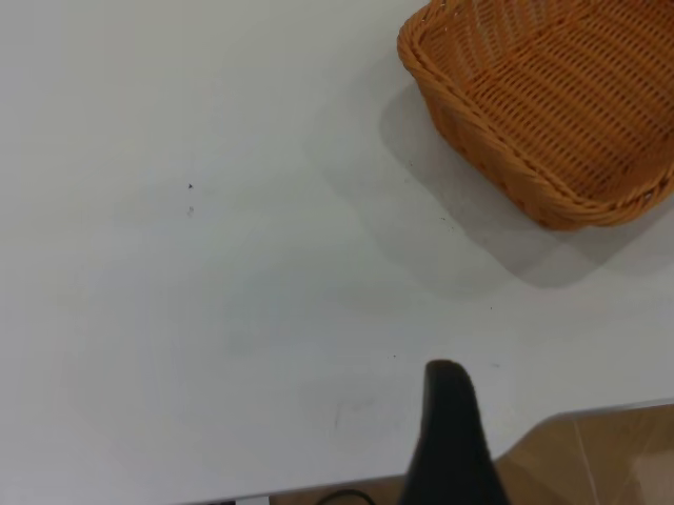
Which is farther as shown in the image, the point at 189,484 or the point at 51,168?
the point at 51,168

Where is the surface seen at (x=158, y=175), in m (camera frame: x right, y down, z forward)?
(-0.143, -0.066, 0.499)

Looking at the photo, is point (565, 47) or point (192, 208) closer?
point (192, 208)

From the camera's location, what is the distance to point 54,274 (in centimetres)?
46.6

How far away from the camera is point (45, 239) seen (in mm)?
479

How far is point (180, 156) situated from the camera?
505 mm

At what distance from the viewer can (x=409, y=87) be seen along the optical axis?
0.526m

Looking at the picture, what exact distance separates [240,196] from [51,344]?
0.549ft

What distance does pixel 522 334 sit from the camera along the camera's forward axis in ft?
1.433

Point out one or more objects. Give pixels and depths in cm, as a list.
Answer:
- brown floor (600, 458): 123.5 cm

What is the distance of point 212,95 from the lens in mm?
529

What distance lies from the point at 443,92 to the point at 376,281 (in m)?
0.137

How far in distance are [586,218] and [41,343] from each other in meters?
0.361

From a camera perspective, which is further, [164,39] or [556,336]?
[164,39]

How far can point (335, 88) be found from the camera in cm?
52.8

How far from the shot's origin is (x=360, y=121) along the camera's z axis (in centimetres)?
51.4

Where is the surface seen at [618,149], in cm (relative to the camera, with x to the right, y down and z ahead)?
(20.3, -8.2, 48.2)

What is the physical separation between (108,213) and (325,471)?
249 millimetres
